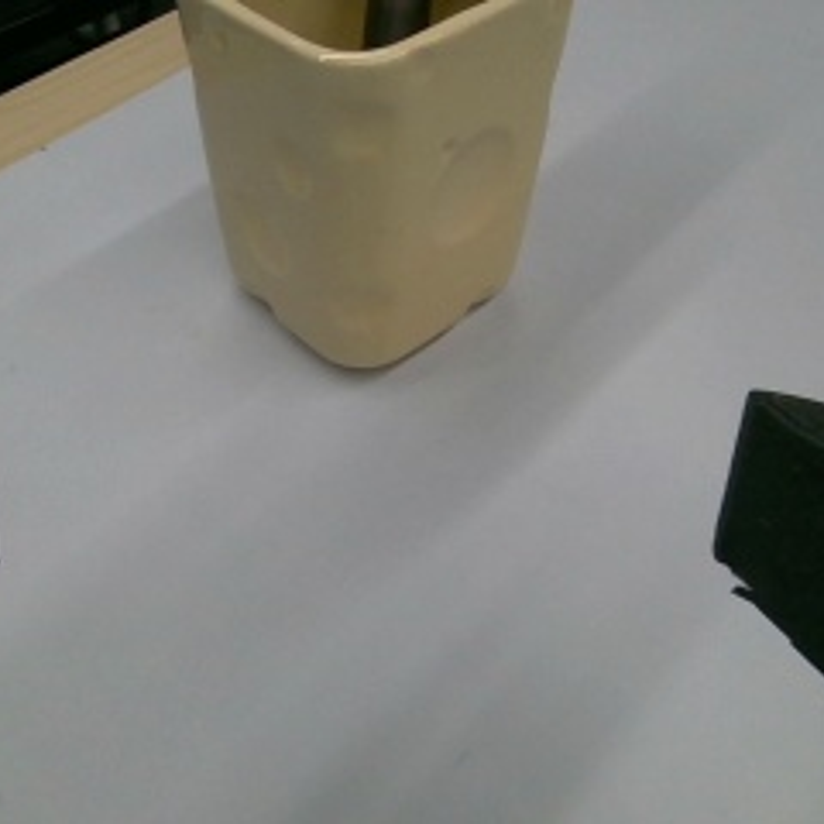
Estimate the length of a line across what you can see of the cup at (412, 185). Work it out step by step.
Real size ≈ 9.6 cm
Opposite edges: (214, 185), (533, 185)
Size in the image = 533 - 214 = 319 px
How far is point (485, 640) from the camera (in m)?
0.19
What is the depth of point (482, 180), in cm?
20.4
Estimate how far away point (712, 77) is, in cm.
33.6
